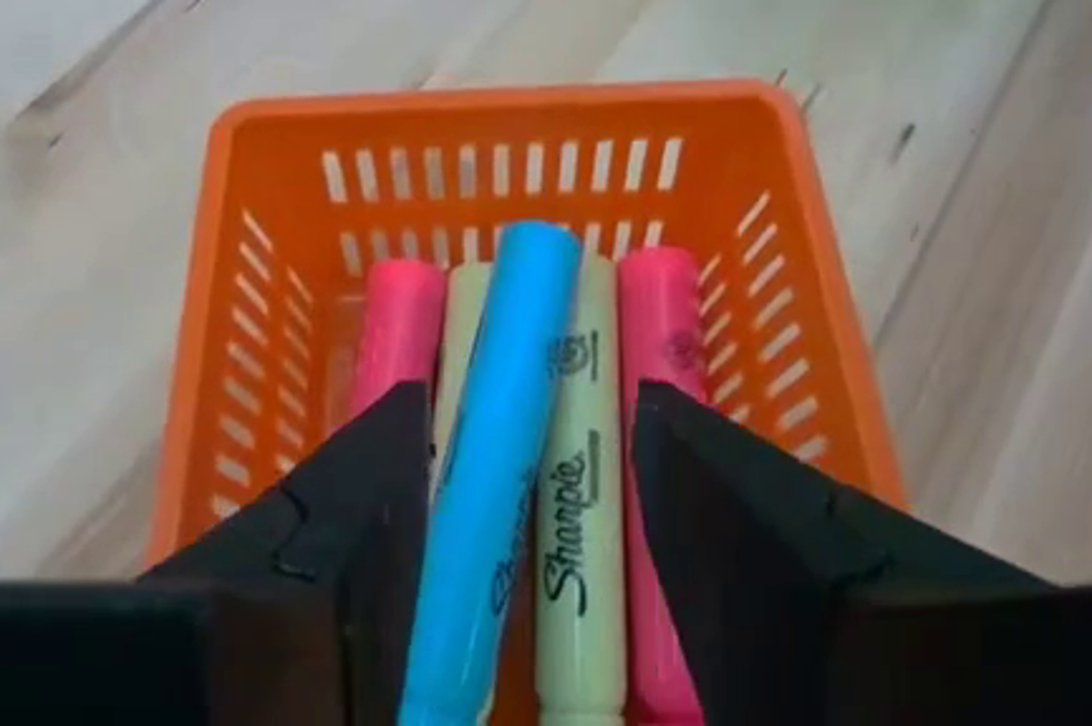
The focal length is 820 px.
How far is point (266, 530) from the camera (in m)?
0.066
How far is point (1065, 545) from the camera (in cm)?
17.0
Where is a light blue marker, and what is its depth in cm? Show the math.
Pixel: (490, 475)
Edges: (444, 467), (530, 486)
Size in pixels = sqrt((530 - 444)**2 + (486 - 467)**2) = 88 px
True size ~ 1.6 cm
Depth = focal length * true size / size in pixels = 820 * 1.6 / 88 = 14.9 cm
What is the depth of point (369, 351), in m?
0.177
